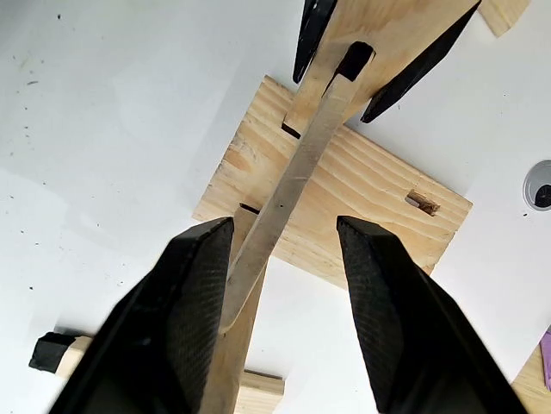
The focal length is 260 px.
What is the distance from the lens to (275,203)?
0.107 meters

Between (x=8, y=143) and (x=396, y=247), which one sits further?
(x=8, y=143)

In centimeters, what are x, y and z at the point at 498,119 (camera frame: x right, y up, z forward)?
(23.0, 10.2, 27.8)

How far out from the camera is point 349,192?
0.782 ft

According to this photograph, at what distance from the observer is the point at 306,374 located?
0.296 metres

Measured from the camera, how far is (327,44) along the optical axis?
0.114 metres

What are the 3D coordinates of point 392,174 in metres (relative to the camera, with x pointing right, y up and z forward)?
(0.102, 0.038, 0.242)

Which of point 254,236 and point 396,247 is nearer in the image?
point 396,247

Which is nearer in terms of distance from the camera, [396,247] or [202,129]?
[396,247]

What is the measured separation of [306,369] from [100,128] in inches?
12.48

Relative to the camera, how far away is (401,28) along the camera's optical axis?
93mm

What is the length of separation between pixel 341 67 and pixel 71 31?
24.1cm

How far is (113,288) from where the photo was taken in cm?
25.2

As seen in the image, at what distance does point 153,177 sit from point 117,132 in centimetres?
4.7

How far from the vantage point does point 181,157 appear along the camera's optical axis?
0.240 m

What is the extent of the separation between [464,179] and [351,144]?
5.76 inches

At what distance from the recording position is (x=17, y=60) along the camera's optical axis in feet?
0.695
